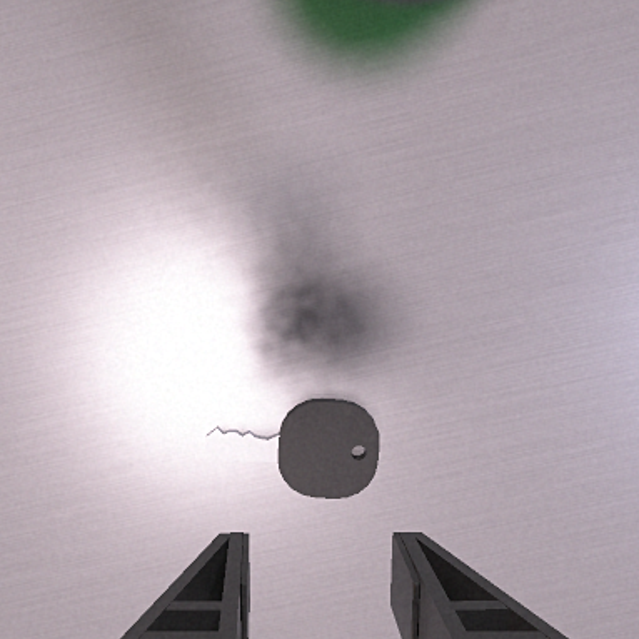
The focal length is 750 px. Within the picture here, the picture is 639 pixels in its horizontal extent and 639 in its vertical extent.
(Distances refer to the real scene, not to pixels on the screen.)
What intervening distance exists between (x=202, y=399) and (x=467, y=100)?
0.101 m

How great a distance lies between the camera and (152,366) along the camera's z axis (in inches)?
7.79

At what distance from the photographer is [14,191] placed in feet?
0.620

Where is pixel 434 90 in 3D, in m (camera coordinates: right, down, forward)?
(0.028, -0.056, 0.192)

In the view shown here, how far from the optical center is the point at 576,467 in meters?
0.209

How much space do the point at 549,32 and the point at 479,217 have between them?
0.046 m

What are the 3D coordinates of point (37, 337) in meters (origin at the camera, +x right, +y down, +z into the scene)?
(-0.075, 0.005, 0.195)

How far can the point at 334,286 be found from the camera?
0.648 feet

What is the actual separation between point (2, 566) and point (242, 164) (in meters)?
0.130

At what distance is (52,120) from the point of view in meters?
0.187

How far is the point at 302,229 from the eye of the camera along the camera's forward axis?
195 millimetres

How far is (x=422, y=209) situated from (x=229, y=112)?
0.054 m

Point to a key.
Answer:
(311, 447)

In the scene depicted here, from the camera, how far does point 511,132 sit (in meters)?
0.195

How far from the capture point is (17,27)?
0.602ft
